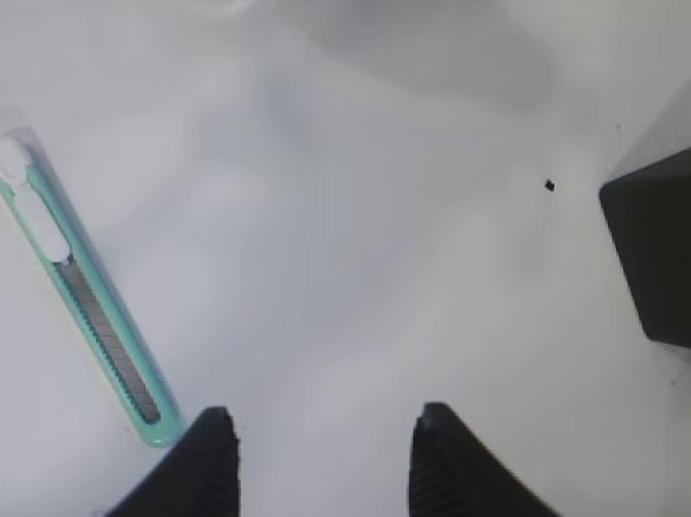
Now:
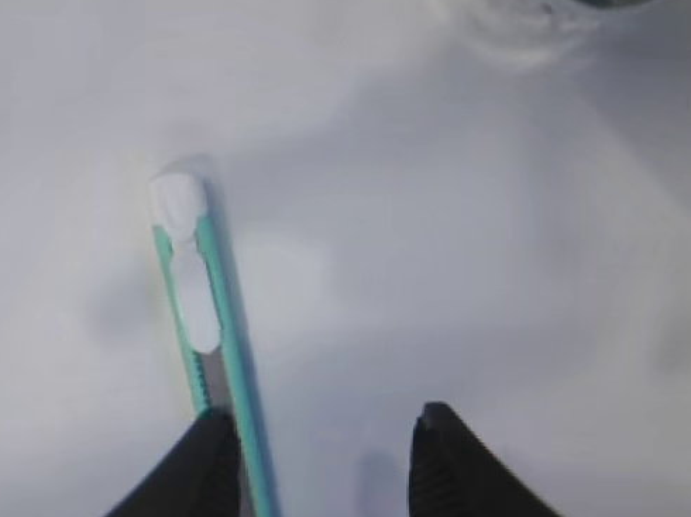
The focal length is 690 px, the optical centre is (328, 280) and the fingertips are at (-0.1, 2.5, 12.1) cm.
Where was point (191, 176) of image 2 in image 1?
[13, 139]
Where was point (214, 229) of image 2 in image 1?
[42, 173]
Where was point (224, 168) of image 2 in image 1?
[39, 130]
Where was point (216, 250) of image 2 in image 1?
[48, 187]
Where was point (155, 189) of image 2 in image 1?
out of view
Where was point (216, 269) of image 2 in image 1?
[51, 201]
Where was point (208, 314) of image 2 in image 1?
[55, 234]
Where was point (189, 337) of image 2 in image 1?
[45, 253]
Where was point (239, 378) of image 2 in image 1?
[93, 274]
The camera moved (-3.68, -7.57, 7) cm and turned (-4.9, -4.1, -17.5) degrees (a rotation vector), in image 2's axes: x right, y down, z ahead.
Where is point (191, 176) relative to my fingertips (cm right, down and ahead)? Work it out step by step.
Same point in image 1: (13, 139)
Lens distortion: small
With the camera's turn undone = (13, 139) rotated by (4.9, 4.1, 17.5) degrees = (128, 0)
Parallax in y = 0 - 176 = -176 px
Pixels from centre = 0 - 280 = -280 px
Depth = (focal length * move down - pixels from centre * move ahead) / parallax = (690 * (-7.57) - (-280) * 7) / (-176) = (-5223.3 - (-1960)) / (-176) = -3263.3 / (-176) = 18.5 cm
Right of the camera = (x - centre x) * depth / focal length = (191 - 328) * 18.5 / 690 = -3.7 cm
Down from the camera = (y - centre y) * depth / focal length = (176 - 280) * 18.5 / 690 = -2.8 cm
Offset = (right, down, depth) - fingertips = (-3.7, -2.8, 18.5) - (-0.1, 2.5, 12.1) = (-3.6, -5.3, 6.4) cm
Is that point where the fingertips would close? no
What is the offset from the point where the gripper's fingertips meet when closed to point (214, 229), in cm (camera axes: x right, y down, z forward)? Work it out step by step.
Same point in image 1: (42, 173)
Lens distortion: small
With the camera's turn undone = (42, 173) rotated by (4.9, 4.1, 17.5) degrees = (146, 42)
Parallax in y = 42 - 229 = -187 px
Pixels from centre = 42 - 280 = -238 px
Depth = (focal length * move down - pixels from centre * move ahead) / parallax = (690 * (-7.57) - (-238) * 7) / (-187) = (-5223.3 - (-1666)) / (-187) = -3557.3 / (-187) = 19.0 cm
Right of the camera = (x - centre x) * depth / focal length = (214 - 328) * 19.0 / 690 = -3.1 cm
Down from the camera = (y - centre y) * depth / focal length = (229 - 280) * 19.0 / 690 = -1.4 cm
Offset = (right, down, depth) - fingertips = (-3.1, -1.4, 19.0) - (-0.1, 2.5, 12.1) = (-3.0, -3.9, 6.9) cm
Is that point where the fingertips would close? no
